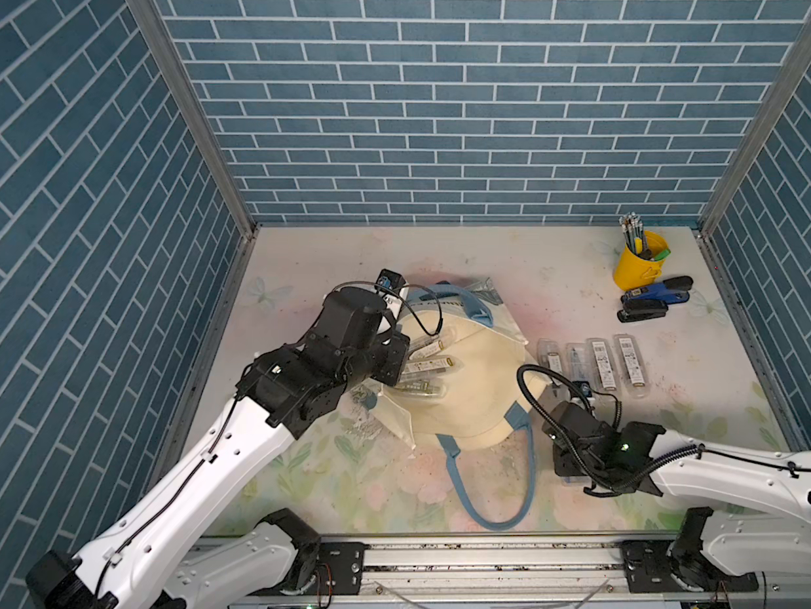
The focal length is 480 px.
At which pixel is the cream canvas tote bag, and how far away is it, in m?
(495, 391), 0.923 m
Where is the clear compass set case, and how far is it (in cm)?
(549, 352), 99.3 cm
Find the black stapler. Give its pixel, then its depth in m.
(633, 309), 1.035 m
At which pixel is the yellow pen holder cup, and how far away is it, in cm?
(633, 272), 104.6 cm
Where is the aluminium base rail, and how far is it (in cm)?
(241, 597), 72.3 cm
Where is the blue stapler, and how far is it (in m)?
(677, 288), 1.076 m
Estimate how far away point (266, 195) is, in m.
1.216
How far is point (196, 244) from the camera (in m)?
1.052
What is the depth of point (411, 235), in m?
1.242
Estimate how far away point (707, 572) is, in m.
0.657
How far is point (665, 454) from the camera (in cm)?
55.8
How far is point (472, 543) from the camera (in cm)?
78.6
